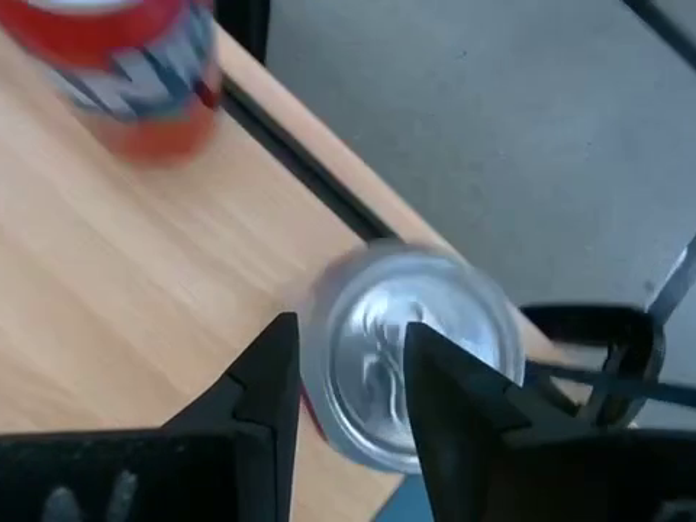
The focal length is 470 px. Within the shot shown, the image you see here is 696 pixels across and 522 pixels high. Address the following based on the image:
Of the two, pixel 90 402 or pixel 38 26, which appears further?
pixel 90 402

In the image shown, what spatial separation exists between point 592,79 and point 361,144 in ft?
2.199

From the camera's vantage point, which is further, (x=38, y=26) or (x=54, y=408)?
(x=54, y=408)

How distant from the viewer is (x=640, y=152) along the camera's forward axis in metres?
1.300

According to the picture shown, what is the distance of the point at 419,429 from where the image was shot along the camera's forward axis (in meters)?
0.090

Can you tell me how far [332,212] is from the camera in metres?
0.244

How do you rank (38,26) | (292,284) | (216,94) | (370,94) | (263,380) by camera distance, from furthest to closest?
(370,94) > (292,284) > (216,94) > (38,26) > (263,380)

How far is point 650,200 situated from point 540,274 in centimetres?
38.6

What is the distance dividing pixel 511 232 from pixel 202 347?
107.7cm

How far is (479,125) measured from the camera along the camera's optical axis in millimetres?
1199

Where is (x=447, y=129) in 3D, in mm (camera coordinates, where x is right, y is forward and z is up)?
(241, 1177, 322)

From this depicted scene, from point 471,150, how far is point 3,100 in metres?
1.099

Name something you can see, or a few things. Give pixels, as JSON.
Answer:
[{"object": "silver-topped can", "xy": [422, 313]}]

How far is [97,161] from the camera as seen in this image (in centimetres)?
21.9

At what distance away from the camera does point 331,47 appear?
113.0cm

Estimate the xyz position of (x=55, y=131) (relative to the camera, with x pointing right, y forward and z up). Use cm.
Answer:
(-14.2, 21.6, 6.3)

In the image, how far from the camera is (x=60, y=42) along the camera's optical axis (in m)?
0.119

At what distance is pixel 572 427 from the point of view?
6.5 centimetres
